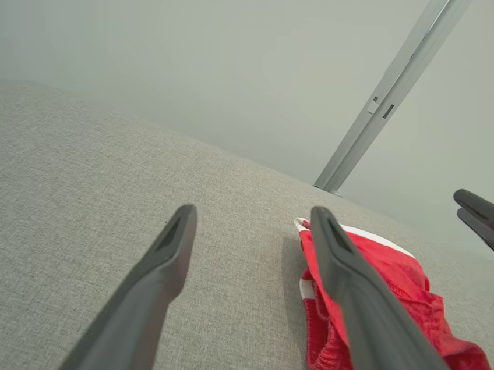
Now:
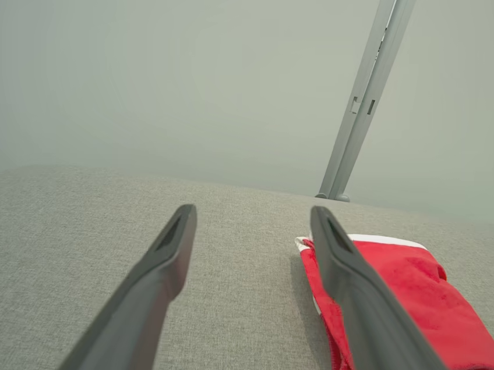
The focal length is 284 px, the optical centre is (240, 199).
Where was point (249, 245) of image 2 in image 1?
[244, 216]
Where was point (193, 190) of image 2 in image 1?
[195, 148]
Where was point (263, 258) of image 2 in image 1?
[257, 232]
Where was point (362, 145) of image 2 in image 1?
[369, 148]
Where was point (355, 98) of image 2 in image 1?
[375, 98]
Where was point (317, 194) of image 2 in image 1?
[315, 181]
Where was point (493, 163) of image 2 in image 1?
[487, 196]
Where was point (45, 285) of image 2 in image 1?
[26, 206]
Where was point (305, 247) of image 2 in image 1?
[304, 228]
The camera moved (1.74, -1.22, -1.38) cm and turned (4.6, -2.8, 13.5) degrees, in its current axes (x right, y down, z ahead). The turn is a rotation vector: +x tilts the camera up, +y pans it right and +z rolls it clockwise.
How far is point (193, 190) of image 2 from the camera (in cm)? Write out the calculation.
In image 1: (195, 148)
Lens distortion: small
Corrected for the turn = (195, 148) rotated by (-4.6, 2.8, -13.5) degrees = (202, 181)
Parallax in x = 202 - 193 = 9 px, too small to triangulate
Depth ≈ 42.5 cm
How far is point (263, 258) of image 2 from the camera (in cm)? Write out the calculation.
In image 1: (257, 232)
Lens distortion: small
Corrected for the turn = (257, 232) rotated by (-4.6, 2.8, -13.5) degrees = (281, 249)
Parallax in x = 281 - 263 = 18 px
Pixels from centre = 281 - 240 = 41 px
Depth = (focal length × move right - pixels from centre × move ahead) / parallax = (284 × 1.74 - 41 × (-1.38)) / 18 = (494.16 - (-56.58)) / 18 = 550.74 / 18 = 30.6 cm
